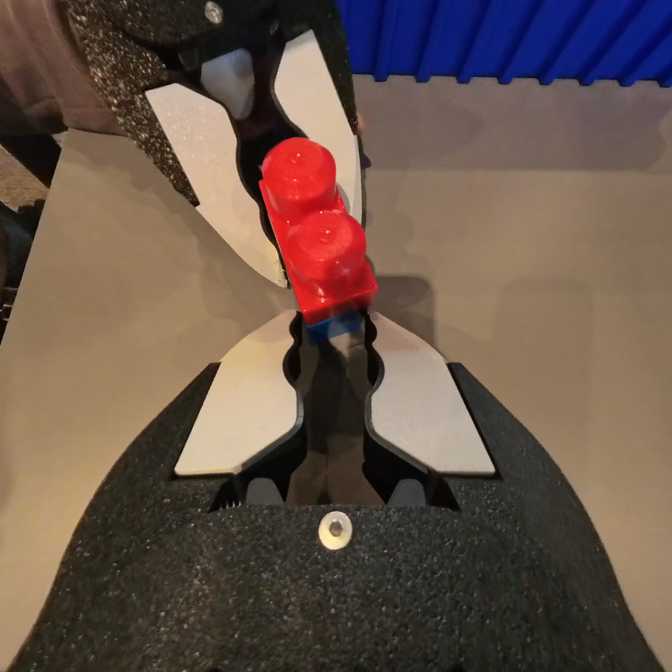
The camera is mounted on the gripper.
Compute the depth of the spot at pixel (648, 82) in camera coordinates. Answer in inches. About 9 inches.
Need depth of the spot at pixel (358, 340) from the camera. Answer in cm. About 16 centimeters.
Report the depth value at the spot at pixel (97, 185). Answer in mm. About 183 millimeters.
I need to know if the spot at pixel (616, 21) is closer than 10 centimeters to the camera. No.
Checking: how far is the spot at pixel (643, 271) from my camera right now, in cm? About 18 centimeters.
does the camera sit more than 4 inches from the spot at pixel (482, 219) Yes.
